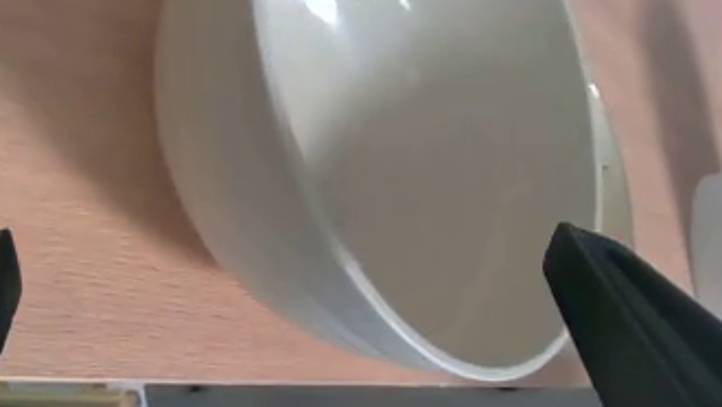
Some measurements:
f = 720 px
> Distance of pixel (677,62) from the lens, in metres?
0.56 metres.
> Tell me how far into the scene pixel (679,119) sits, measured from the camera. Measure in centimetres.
Approximately 54 centimetres.
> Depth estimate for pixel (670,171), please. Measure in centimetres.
Depth: 51 centimetres.
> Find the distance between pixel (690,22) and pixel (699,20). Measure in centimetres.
Just about 4 centimetres.
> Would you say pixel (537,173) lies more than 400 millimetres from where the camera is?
no
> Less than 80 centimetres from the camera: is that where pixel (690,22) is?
yes
